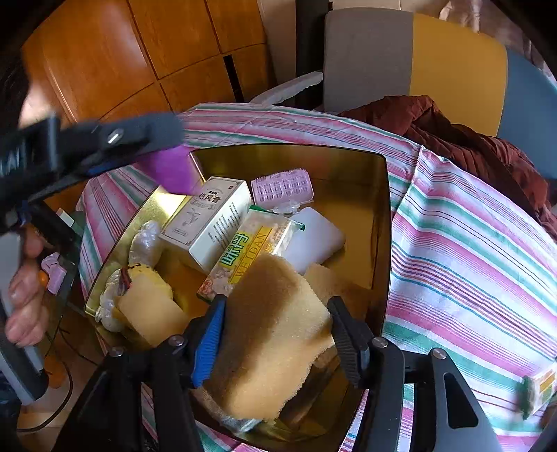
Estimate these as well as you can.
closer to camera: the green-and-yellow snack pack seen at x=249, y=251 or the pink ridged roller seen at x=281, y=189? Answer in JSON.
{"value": "green-and-yellow snack pack"}
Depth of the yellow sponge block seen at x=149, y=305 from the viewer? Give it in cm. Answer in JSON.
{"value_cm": 12.5}
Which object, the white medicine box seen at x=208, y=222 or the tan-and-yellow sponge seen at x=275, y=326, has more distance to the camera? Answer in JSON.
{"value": "white medicine box"}
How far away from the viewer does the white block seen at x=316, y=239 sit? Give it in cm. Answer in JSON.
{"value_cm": 19.3}
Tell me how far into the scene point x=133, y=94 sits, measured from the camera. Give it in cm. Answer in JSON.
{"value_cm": 55.2}
